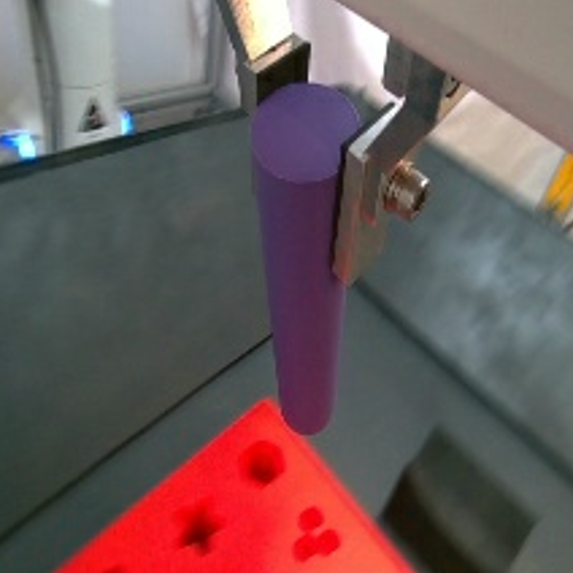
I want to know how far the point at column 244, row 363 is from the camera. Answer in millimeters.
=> The depth is 516mm.
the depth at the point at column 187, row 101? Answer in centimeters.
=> 104.1cm, roughly.
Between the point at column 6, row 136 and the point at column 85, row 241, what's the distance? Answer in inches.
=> It's about 11.9in.
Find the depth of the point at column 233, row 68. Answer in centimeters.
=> 103.1cm, roughly.
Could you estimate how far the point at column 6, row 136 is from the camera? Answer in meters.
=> Approximately 0.590m.
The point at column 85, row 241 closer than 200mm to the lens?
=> no
